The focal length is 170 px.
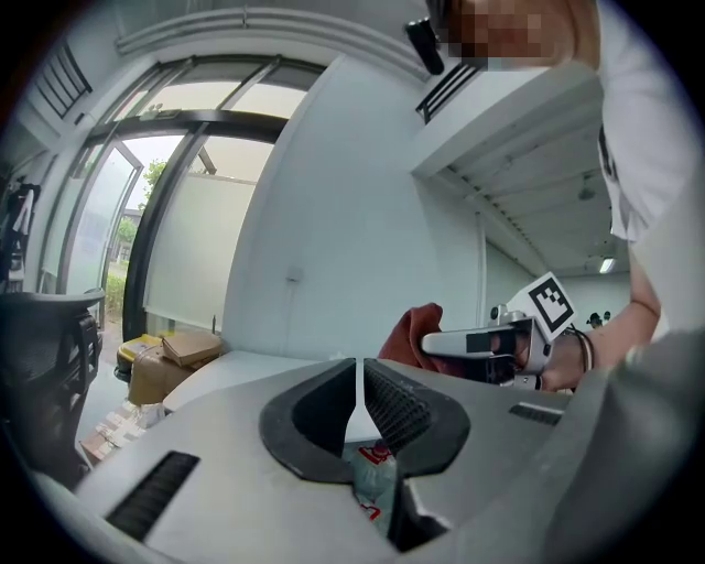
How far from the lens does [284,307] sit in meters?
0.917

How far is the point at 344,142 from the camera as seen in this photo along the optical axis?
3.764 feet

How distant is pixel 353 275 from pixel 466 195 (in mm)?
1619

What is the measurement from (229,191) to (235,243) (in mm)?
490

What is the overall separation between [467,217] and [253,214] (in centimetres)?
214.0

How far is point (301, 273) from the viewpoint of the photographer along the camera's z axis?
38.12 inches

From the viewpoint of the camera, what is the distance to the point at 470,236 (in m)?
1.687

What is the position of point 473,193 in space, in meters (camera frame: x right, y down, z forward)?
(1.375, -1.014, 1.585)

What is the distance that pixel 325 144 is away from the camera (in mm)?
1088

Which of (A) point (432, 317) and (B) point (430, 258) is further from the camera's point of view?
(B) point (430, 258)

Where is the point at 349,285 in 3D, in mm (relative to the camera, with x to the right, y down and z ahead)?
(-40, 42, 1071)

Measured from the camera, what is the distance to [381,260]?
1.175 metres

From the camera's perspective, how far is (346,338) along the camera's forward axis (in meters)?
1.022

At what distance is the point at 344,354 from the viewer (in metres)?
1.004

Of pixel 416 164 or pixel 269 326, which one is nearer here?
pixel 269 326

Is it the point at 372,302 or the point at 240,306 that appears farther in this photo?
the point at 372,302

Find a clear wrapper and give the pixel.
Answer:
[369,473]

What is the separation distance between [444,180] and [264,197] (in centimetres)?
161.5
